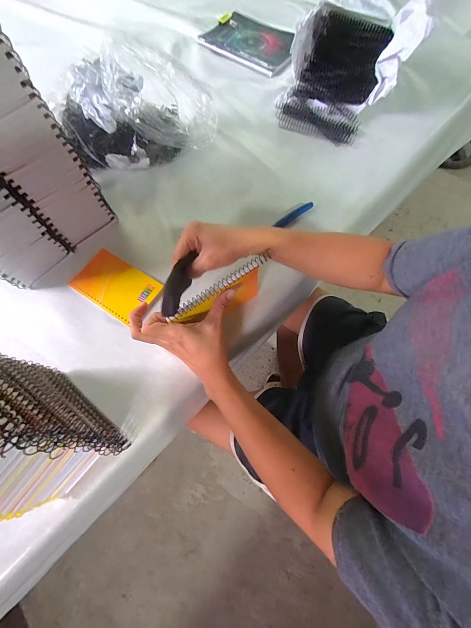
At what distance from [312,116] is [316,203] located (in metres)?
0.218

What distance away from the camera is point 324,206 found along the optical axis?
0.476 metres

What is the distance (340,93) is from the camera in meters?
0.546

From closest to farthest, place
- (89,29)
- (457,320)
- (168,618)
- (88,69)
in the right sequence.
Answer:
(457,320)
(88,69)
(89,29)
(168,618)

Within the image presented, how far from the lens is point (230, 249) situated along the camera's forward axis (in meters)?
0.335

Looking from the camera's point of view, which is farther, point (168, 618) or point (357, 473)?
point (168, 618)

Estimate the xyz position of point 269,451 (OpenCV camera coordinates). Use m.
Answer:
(0.039, 0.158, 0.317)

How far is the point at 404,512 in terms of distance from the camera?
0.199m

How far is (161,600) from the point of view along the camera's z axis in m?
0.891

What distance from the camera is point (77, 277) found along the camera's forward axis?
17.34 inches

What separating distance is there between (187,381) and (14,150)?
0.345 meters

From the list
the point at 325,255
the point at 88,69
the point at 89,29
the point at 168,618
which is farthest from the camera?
the point at 168,618

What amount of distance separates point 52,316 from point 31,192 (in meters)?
0.173

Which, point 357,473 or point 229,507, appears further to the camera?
point 229,507

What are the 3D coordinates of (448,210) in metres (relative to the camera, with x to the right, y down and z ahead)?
(1.089, -0.529, 1.417)

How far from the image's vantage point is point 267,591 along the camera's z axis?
2.946 feet

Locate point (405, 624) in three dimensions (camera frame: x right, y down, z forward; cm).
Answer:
(10.9, 19.8, 17.7)

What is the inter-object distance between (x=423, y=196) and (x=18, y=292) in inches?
68.47

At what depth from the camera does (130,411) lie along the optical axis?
1.196 ft

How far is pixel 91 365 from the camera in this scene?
387 millimetres

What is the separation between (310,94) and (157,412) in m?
0.663

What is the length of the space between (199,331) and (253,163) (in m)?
0.363

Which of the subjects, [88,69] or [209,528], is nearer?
[88,69]
